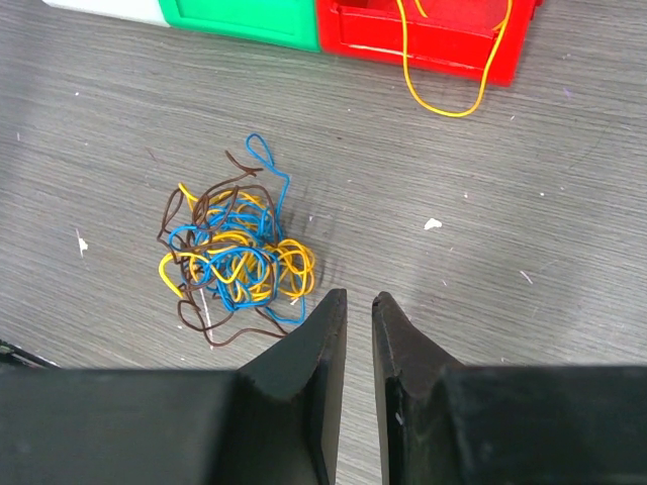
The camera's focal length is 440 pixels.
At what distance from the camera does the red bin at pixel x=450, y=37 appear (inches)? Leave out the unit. 9.5
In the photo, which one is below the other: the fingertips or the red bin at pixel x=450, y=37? The fingertips.
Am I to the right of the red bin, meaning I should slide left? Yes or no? No.
